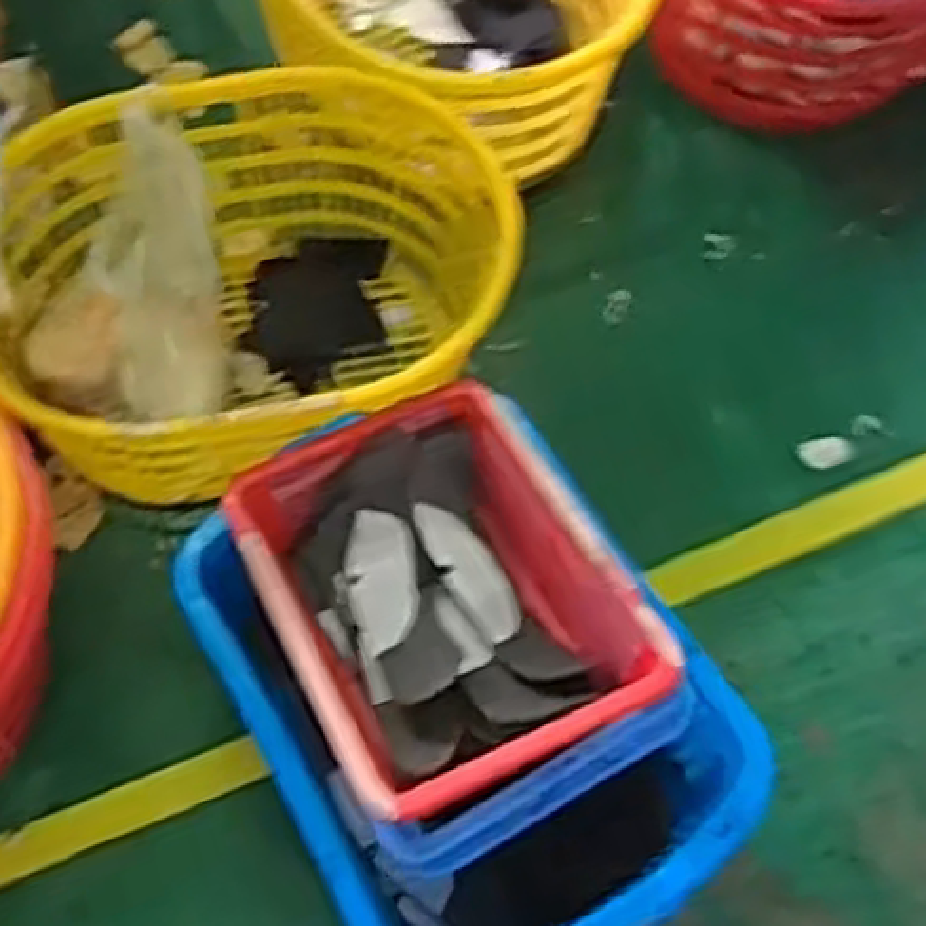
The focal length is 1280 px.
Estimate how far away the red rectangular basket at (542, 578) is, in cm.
120.8
